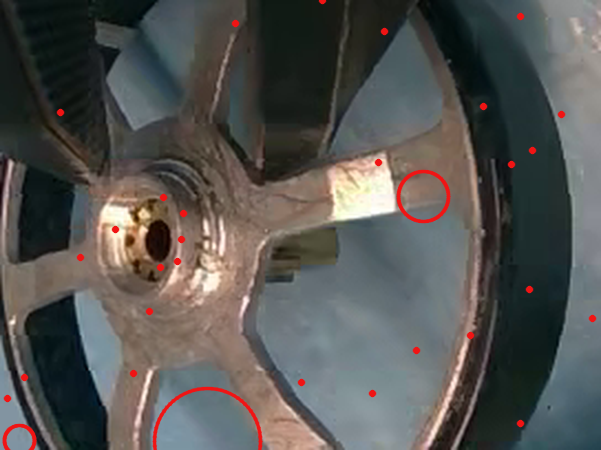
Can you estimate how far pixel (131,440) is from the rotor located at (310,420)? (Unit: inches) 1.1 inches
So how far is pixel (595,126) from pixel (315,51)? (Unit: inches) 2.6 inches
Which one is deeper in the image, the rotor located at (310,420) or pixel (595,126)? pixel (595,126)
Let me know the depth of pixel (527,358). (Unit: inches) 3.7 inches
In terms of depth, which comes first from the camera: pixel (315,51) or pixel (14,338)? pixel (315,51)
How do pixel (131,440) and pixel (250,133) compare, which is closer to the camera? pixel (250,133)
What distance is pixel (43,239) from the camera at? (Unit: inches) 5.2 inches
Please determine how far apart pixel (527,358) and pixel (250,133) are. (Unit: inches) 1.5 inches
